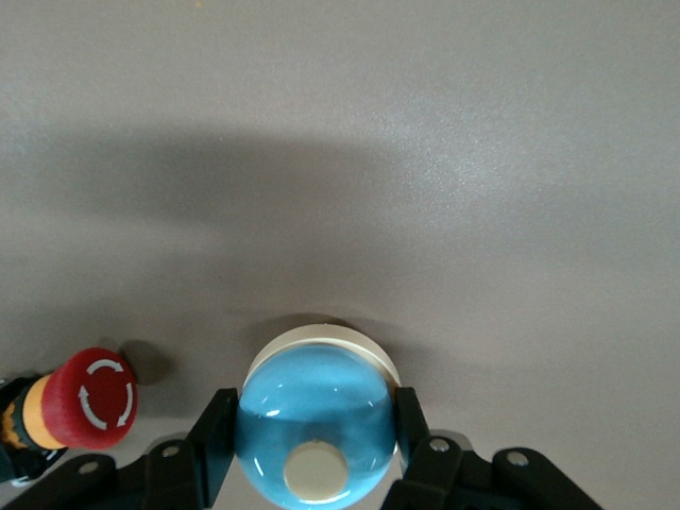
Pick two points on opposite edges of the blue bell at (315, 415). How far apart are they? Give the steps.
Actual span ≈ 5.1 cm
Edge pixels: (237, 412), (394, 420)
Span in the image = √((394 − 237)² + (420 − 412)²) = 157 px
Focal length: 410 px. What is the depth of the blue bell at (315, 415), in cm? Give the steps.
Depth = focal length × actual span ÷ span in the image = 410 × 5.1 ÷ 157 = 13.3 cm
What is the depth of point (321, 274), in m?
0.165
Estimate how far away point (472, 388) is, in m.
0.176
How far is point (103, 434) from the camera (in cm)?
15.2
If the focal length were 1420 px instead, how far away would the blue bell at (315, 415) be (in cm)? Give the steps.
Depth = focal length × actual span ÷ span in the image = 1420 × 5.1 ÷ 157 = 46.1 cm
